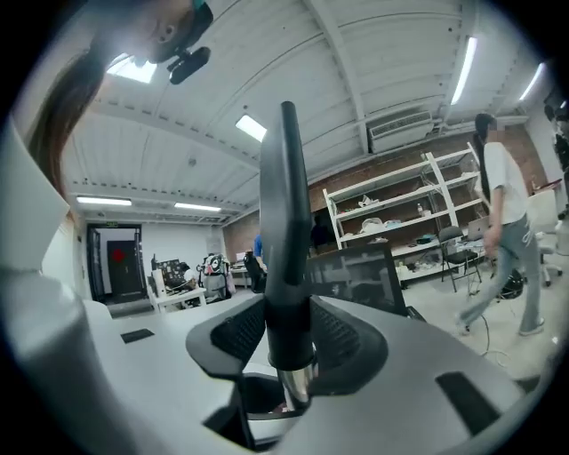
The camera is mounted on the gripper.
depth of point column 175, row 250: 13.3 ft.
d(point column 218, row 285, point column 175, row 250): 11.7 ft.
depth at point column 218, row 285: 6.6 ft.
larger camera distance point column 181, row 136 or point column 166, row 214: Point column 166, row 214.
